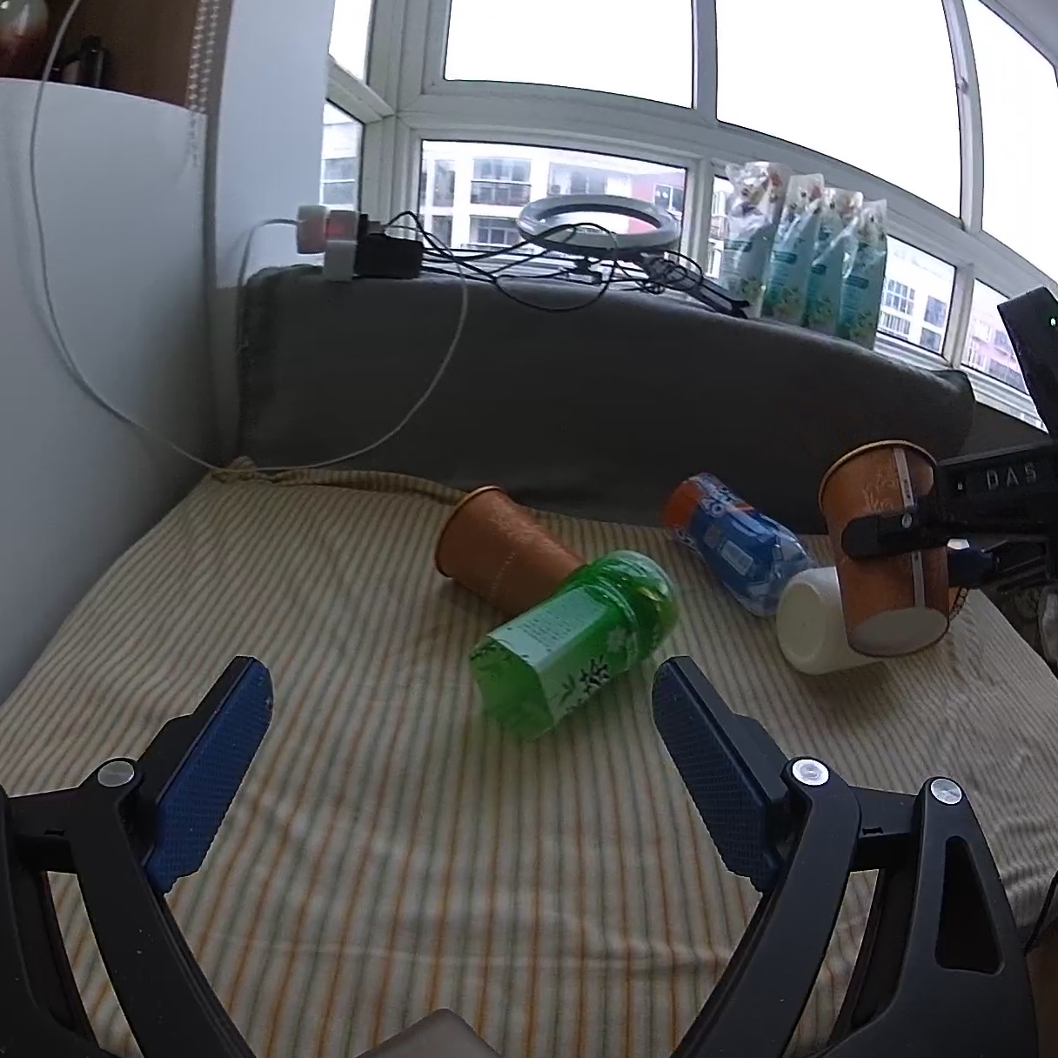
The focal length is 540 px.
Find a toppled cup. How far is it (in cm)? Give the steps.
Pixel: (504, 546)
Edges: (475, 596), (534, 515)
Size in pixels = sqrt((534 - 475)**2 + (596 - 515)**2) = 100 px
Actual size ~ 6.4 cm
Distance from the camera = focal length * actual size / size in pixels = 540 * 6.4 / 100 = 34.6 cm
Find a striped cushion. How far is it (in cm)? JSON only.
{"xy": [385, 808], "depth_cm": 21.9}
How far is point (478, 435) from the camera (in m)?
0.511
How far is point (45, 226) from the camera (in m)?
0.254
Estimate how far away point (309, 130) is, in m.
0.599
